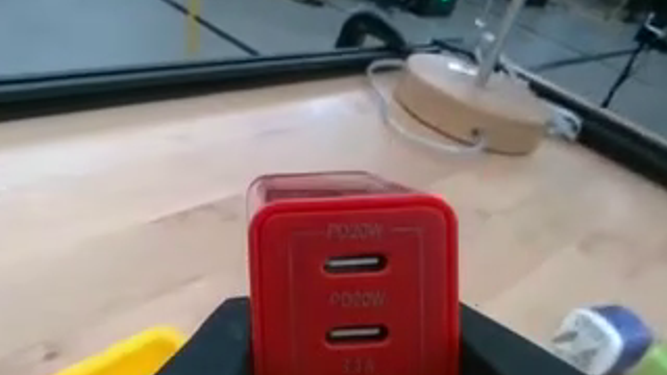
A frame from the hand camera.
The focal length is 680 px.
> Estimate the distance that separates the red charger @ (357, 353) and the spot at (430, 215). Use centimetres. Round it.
2 cm
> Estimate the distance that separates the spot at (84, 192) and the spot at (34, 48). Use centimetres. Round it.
247 cm
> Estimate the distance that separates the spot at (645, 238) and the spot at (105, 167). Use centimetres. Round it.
41 cm
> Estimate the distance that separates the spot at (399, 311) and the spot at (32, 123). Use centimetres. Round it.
35 cm
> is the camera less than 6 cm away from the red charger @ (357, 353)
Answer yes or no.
no
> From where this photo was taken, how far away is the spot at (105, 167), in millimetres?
367 mm
